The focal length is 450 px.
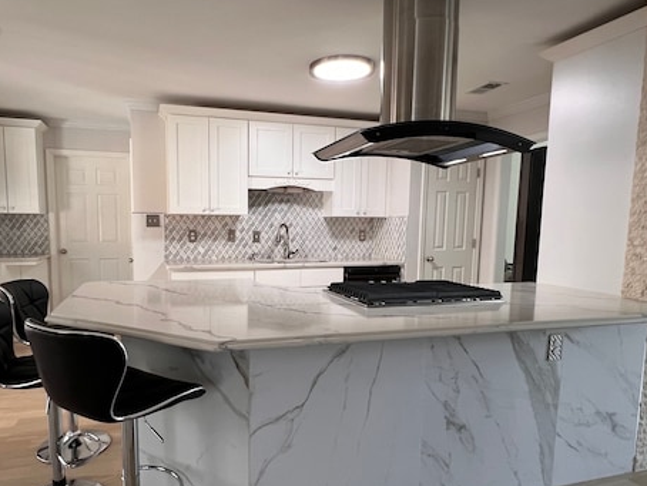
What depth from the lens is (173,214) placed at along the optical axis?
14.2ft

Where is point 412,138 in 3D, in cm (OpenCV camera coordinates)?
(43, -51, 234)

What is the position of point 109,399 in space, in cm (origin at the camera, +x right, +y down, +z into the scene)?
(-68, 50, 135)

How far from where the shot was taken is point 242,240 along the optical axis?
4739 mm

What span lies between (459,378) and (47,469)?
2139mm

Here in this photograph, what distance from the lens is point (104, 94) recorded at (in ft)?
12.9

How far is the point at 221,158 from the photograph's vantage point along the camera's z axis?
424 cm

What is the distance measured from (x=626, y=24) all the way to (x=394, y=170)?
2485 mm

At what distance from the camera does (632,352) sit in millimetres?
2456

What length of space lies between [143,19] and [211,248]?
247 cm

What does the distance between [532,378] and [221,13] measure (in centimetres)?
245

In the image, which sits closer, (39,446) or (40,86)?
(39,446)

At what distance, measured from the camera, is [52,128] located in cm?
493

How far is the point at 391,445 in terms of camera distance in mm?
1952

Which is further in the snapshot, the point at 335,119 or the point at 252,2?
the point at 335,119

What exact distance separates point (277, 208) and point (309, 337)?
11.4ft

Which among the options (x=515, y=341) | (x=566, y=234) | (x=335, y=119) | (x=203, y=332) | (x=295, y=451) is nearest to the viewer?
(x=203, y=332)

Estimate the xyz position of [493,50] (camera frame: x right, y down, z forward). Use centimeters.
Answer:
(110, -125, 320)

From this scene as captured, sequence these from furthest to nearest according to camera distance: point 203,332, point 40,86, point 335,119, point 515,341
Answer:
point 335,119 > point 40,86 > point 515,341 > point 203,332

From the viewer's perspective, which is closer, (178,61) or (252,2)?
(252,2)

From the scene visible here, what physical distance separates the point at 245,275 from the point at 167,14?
91.6 inches

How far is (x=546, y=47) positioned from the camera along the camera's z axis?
314 cm

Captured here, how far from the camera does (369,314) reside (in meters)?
1.90
